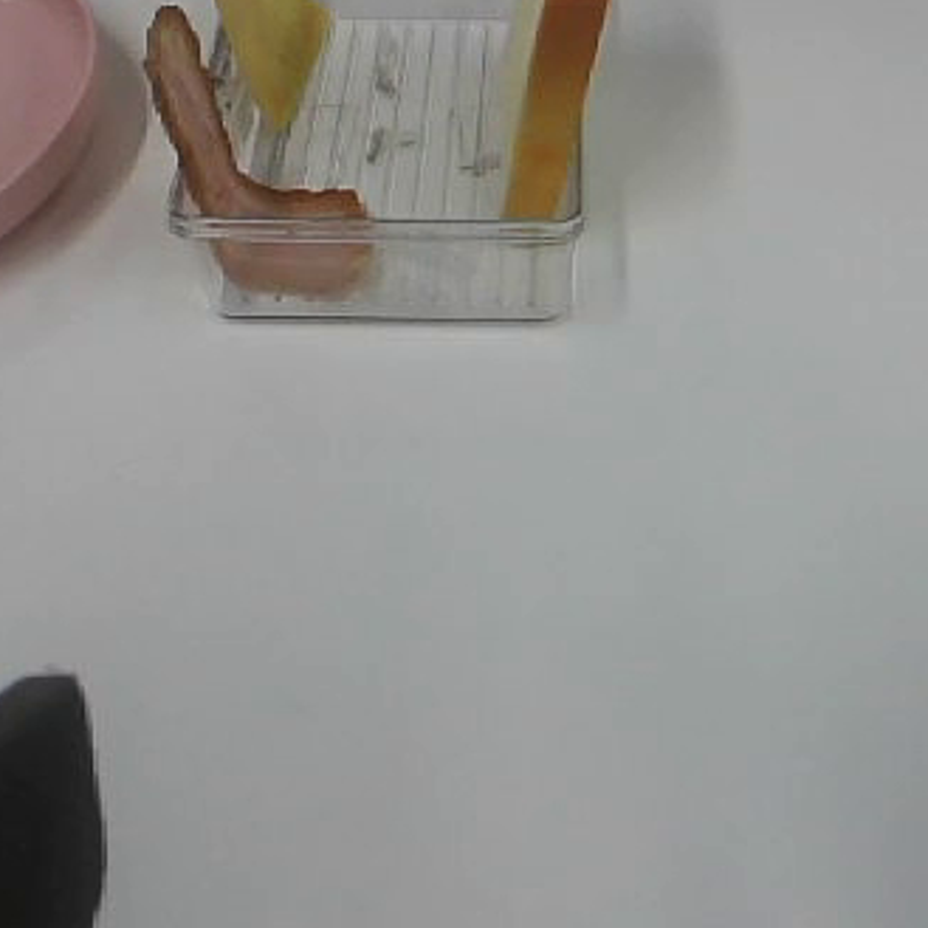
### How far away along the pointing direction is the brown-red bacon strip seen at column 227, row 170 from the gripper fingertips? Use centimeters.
The brown-red bacon strip seen at column 227, row 170: 35.6 centimeters.

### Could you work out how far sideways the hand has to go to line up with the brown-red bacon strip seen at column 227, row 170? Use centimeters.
My estimate is 8.9 centimeters left.

